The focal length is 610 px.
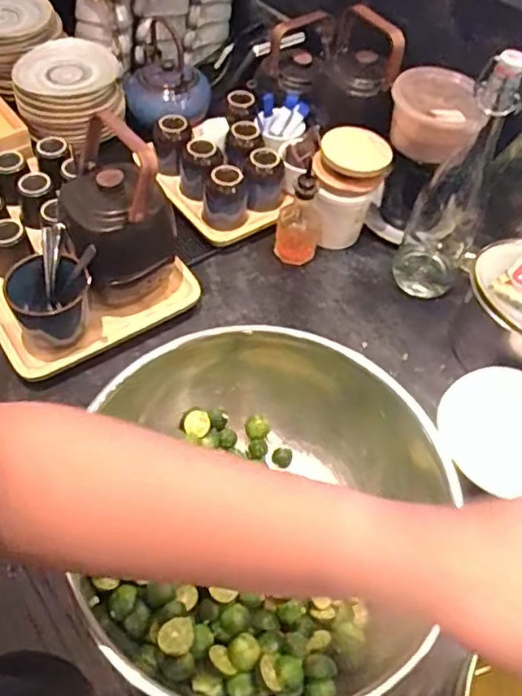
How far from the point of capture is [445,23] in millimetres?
743

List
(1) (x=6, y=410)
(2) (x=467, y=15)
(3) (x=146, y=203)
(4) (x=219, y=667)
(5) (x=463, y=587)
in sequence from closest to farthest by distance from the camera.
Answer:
(5) (x=463, y=587), (1) (x=6, y=410), (4) (x=219, y=667), (3) (x=146, y=203), (2) (x=467, y=15)

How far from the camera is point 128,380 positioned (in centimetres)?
56.8

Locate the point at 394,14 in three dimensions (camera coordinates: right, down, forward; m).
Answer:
(0.180, -0.449, 0.796)

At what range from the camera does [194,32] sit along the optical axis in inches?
38.56

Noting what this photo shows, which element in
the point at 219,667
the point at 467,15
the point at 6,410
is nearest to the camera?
the point at 6,410

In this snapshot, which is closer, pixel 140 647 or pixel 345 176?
pixel 140 647

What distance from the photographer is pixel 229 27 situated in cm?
99.6

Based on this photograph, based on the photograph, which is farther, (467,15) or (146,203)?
(467,15)

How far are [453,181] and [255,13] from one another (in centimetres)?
50.5

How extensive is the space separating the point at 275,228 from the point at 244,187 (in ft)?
0.226

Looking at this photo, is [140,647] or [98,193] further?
[98,193]

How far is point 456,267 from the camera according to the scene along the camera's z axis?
77.8 cm

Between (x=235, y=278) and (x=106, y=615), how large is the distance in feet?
1.458

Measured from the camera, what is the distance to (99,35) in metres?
0.898

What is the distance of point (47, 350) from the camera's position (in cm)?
67.1

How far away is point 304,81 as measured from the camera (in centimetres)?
88.6

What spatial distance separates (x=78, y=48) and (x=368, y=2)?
1.450ft

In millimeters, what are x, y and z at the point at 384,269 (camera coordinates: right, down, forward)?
(168, -108, 834)

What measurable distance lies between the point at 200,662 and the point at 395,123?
61.0 centimetres

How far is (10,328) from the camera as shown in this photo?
67.2cm

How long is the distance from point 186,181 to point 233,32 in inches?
14.04

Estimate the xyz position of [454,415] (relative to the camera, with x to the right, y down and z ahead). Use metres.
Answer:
(0.200, 0.068, 0.650)
